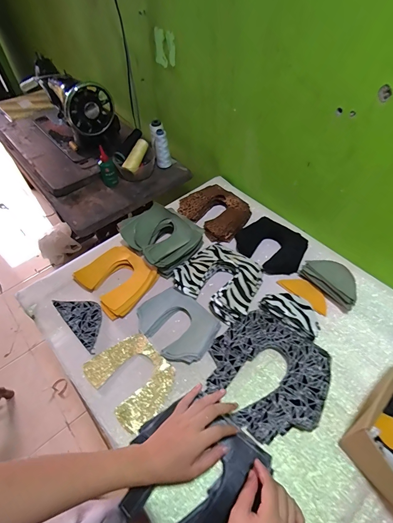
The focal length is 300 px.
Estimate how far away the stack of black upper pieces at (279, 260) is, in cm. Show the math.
Opposite edges: (236, 234), (299, 266)
Real size: about 16.6 cm
Size in the image = sqrt((299 - 236)^2 + (266 - 234)^2) = 71 px
Depth = focal length * real size / size in the image = 300 * 16.6 / 71 = 70.1 cm
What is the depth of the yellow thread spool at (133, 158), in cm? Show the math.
Opposite edges: (146, 141), (128, 170)
Real size: about 10.3 cm
Size in the image = sqrt((146 - 128)^2 + (170 - 141)^2) = 34 px
Depth = focal length * real size / size in the image = 300 * 10.3 / 34 = 90.9 cm
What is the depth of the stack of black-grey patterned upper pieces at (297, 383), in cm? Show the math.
Opposite edges: (216, 338), (315, 428)
Real size: about 23.6 cm
Size in the image = sqrt((315 - 216)^2 + (428 - 338)^2) = 134 px
Depth = focal length * real size / size in the image = 300 * 23.6 / 134 = 52.8 cm
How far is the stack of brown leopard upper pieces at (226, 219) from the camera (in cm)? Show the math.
Opposite edges: (185, 196), (233, 238)
Real size: about 16.5 cm
Size in the image = sqrt((233 - 185)^2 + (238 - 196)^2) = 64 px
Depth = focal length * real size / size in the image = 300 * 16.5 / 64 = 77.3 cm
